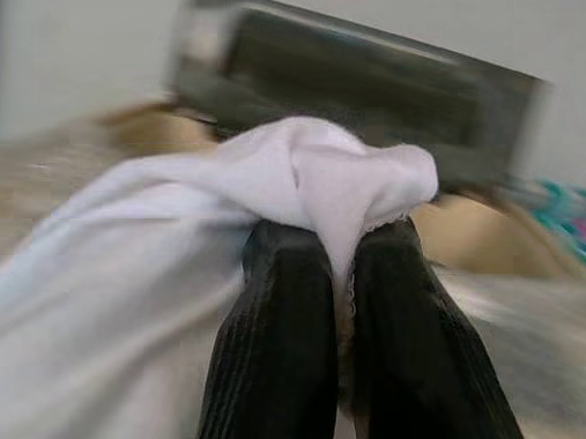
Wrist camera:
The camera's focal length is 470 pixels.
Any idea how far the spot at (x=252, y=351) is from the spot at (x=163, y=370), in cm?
That's roughly 2.7 centimetres.

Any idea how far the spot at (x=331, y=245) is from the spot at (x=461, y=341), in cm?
That's roughly 2.3 centimetres.

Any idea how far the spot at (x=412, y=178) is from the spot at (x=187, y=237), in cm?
That's roughly 4.4 centimetres.

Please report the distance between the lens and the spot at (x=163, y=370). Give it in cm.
Somewhere near 8.0 centimetres.

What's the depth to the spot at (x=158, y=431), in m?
Around 0.071 metres.

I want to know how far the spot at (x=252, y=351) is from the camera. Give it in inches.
Approximately 2.4 inches.

